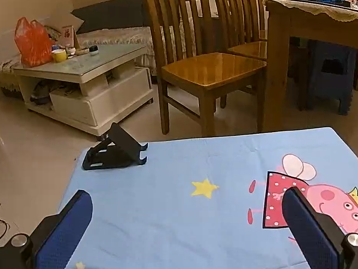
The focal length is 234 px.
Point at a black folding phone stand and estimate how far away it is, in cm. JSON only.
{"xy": [114, 151], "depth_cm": 50.8}
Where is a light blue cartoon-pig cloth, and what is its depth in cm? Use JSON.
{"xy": [184, 229], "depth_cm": 34.0}
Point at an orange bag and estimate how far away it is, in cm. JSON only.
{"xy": [32, 42], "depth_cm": 147.0}
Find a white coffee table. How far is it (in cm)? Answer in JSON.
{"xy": [85, 77], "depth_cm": 118.3}
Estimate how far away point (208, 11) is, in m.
1.20
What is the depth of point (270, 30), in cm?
82.7
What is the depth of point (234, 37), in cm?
139.7
